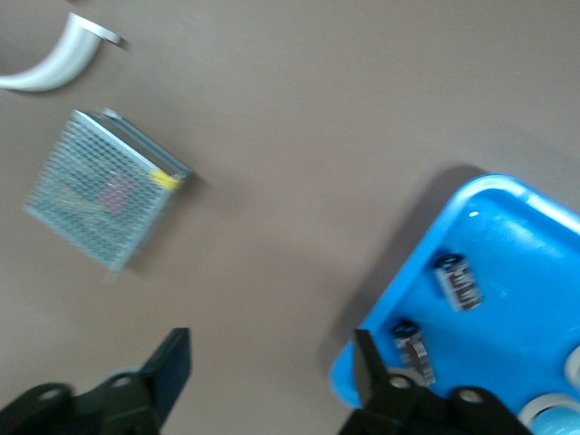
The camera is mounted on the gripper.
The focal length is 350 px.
Question: I'm wondering how far the capacitors seen at (460, 281) is from point (476, 156). Measure in meters. Digits only.
Answer: 0.113

Question: I'm wondering how far point (335, 198) is from the tray seen at (507, 195). Measure in meters. Digits only.
Answer: 0.145

Question: I'm wondering how far point (149, 126) is from point (77, 339). Measure in meters. Digits only.
Answer: 0.256

Question: I'm wondering how far point (49, 388) is from point (157, 210). Measure in meters. Digits only.
Answer: 0.221

Question: Can you tell how far the tray seen at (507, 195) is from the camera, in meters? Digits only.
Answer: 0.292

Question: camera-to-point (335, 198) minus camera-to-point (49, 388), in meters? Digits only.
Answer: 0.230

Question: Estimate the camera's range to point (476, 156). Measure in meters. Digits only.
Answer: 0.314

